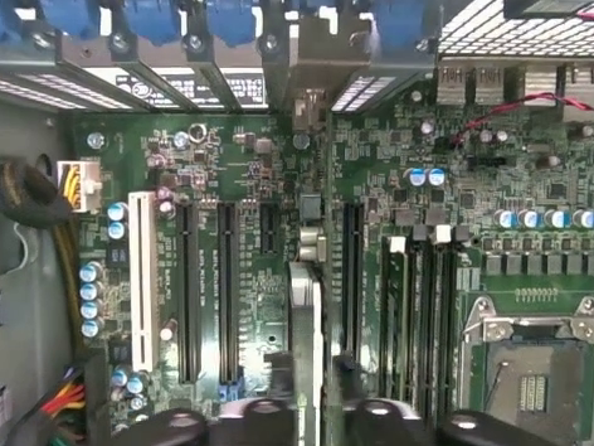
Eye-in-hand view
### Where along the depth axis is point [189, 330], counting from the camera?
It's roughly 0.247 m from the lens.

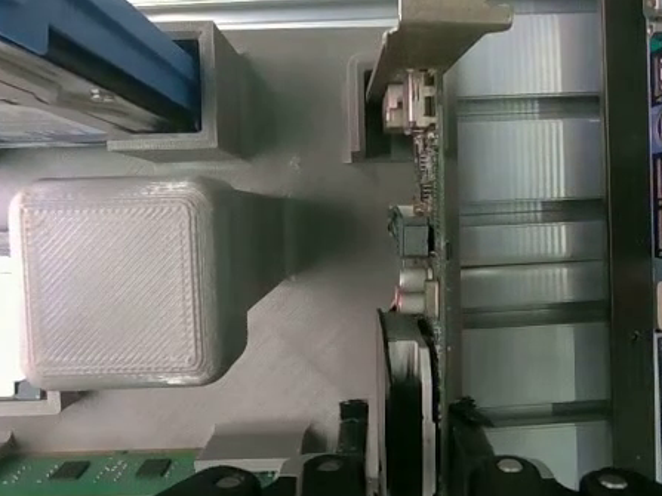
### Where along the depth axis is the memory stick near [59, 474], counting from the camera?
It's roughly 0.214 m from the lens.

